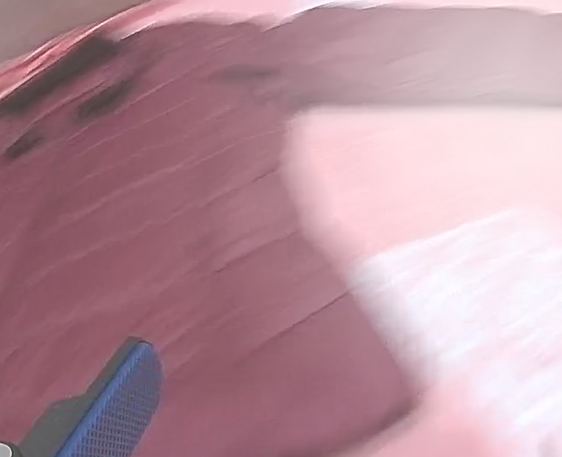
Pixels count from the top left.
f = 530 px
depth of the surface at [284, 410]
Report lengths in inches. Approx. 9.6 in
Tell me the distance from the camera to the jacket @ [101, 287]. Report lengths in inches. Approx. 14.3 in
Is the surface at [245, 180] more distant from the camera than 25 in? No
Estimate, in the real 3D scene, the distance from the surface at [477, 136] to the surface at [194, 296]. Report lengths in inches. Approx. 8.7 in
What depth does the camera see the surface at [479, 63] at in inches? Approx. 15.9 in
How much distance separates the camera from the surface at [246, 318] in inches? Approx. 11.7 in
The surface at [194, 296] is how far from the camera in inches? Approx. 12.9 in
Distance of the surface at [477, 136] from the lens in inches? Approx. 14.0 in
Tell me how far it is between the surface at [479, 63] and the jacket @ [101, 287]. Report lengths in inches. Approx. 13.5 in
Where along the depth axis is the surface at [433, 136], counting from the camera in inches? Approx. 14.7 in
